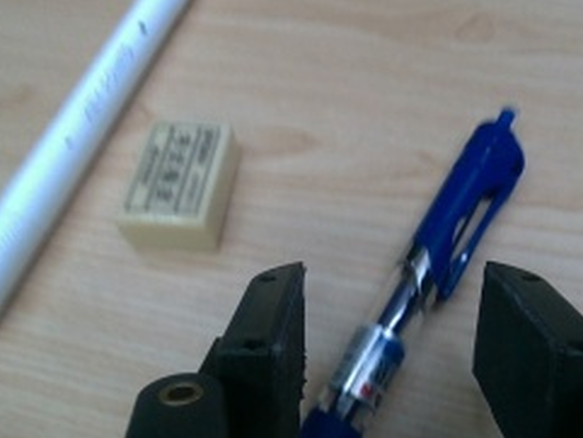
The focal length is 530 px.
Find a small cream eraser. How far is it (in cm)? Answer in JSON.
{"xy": [180, 187], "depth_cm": 12.6}
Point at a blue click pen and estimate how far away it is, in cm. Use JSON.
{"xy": [458, 206], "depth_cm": 12.4}
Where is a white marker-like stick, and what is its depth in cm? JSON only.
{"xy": [73, 141], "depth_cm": 13.8}
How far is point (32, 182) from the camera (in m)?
0.131
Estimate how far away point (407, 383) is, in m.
0.114
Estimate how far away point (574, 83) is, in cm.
15.5
